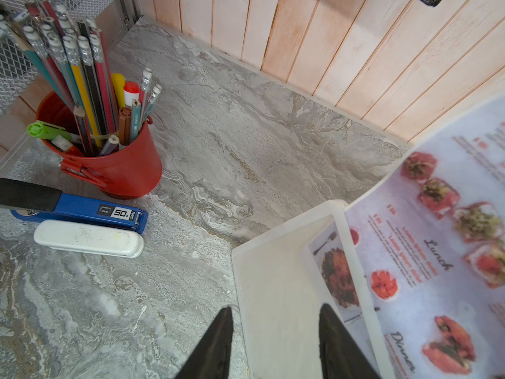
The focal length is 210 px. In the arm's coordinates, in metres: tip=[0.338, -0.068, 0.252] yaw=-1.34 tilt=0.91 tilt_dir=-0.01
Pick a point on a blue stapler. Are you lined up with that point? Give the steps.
Blue stapler: pixel (38, 203)
Going straight down, the gripper lands at: (226, 297)
Offset right in the picture ≈ -0.221 m
Offset up in the picture ≈ 0.093 m
Picture right, in the arm's axes = (cos(yaw), sin(yaw)) = (cos(-1.34), sin(-1.34)) = (0.229, -0.973)
Picture up, in the arm's axes = (-sin(yaw), cos(yaw)) = (0.973, 0.229)
Move = offset right × picture right + offset up × picture up = -0.221 × (0.229, -0.973) + 0.093 × (0.973, 0.229) = (0.040, 0.236) m
New position = tip + move = (0.338, -0.068) + (0.040, 0.236) = (0.378, 0.168) m
Length of the move = √(0.040² + 0.236²) = 0.239 m
Lined up (within 0.02 m)? 0.239 ≥ 0.02, so no
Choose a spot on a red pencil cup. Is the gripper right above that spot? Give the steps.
Red pencil cup: pixel (124, 172)
Going straight down, the gripper lands at: (226, 297)
Offset right in the picture ≈ -0.137 m
Offset up in the picture ≈ 0.129 m
Picture right, in the arm's axes = (cos(yaw), sin(yaw)) = (cos(-1.34), sin(-1.34)) = (0.229, -0.973)
Picture up, in the arm's axes = (-sin(yaw), cos(yaw)) = (0.973, 0.229)
Move = offset right × picture right + offset up × picture up = -0.137 × (0.229, -0.973) + 0.129 × (0.973, 0.229) = (0.094, 0.163) m
New position = tip + move = (0.338, -0.068) + (0.094, 0.163) = (0.432, 0.095) m
Length of the move = √(0.094² + 0.163²) = 0.188 m
Lined up (within 0.02 m)? 0.188 ≥ 0.02, so no
